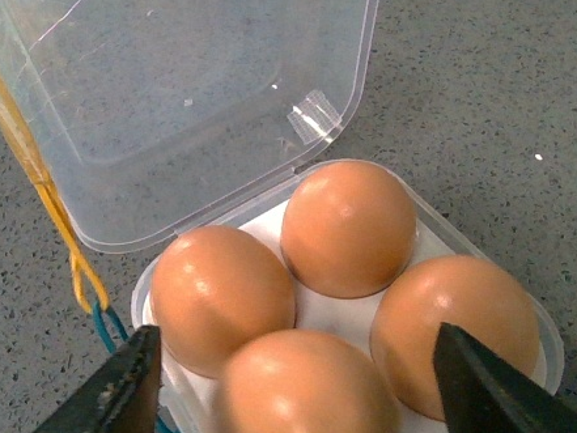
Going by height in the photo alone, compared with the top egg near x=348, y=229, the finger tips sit lower.
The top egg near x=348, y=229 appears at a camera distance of 0.146 metres.
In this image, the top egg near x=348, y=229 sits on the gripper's right.
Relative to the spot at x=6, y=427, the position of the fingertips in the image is higher.
